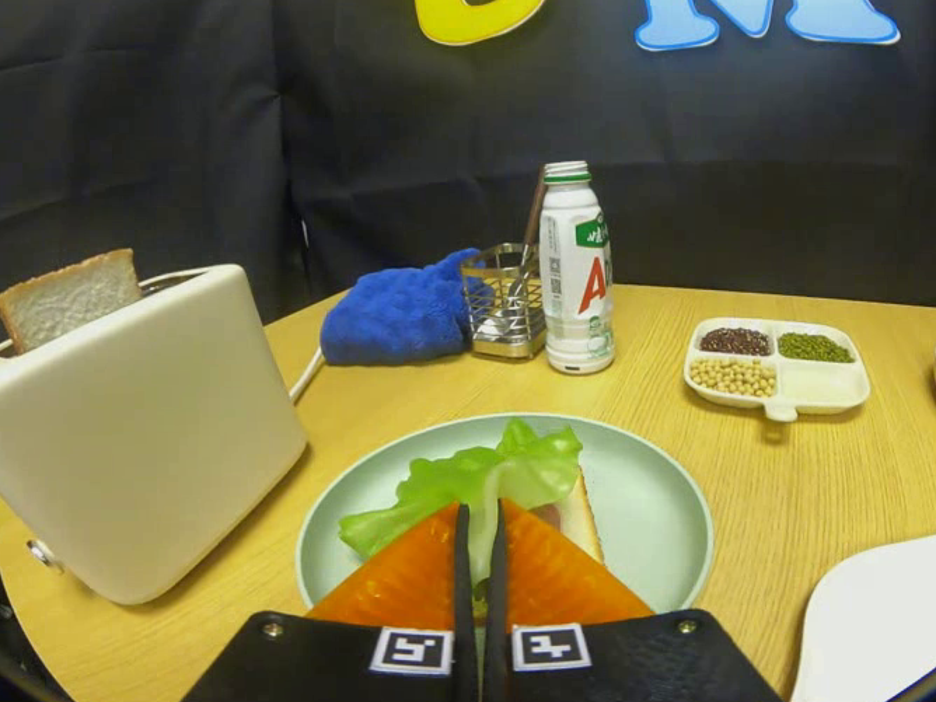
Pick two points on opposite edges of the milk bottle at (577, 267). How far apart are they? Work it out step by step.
Real span ~ 6.0 cm
Endpoints: (538, 270), (609, 266)
Span in the image = sqrt((609 - 538)**2 + (270 - 266)**2) = 71 px
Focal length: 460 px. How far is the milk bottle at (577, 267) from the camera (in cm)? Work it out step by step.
Depth = focal length * real span / span in the image = 460 * 6.0 / 71 = 38.9 cm
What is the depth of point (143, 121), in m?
0.65
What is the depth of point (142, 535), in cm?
15.8
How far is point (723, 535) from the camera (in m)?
0.19
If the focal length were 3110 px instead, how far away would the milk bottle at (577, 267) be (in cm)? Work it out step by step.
Depth = focal length * real span / span in the image = 3110 * 6.0 / 71 = 262.8 cm
